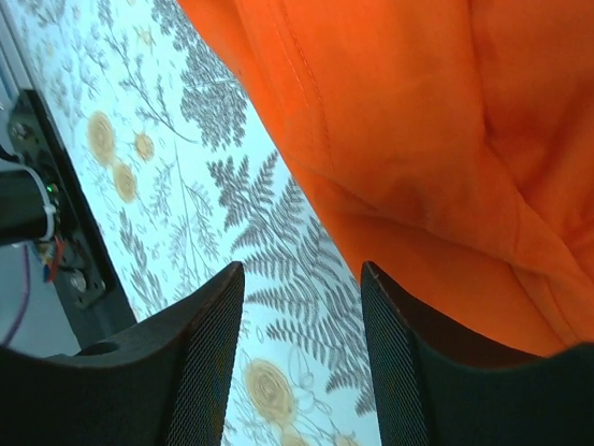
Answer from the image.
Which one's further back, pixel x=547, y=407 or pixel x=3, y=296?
Pixel x=3, y=296 is the farther one.
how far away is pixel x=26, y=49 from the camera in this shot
Roughly 36.3 centimeters.
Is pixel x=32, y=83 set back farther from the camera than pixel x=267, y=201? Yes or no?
yes
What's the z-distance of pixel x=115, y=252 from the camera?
I'd say 33.2 centimeters.
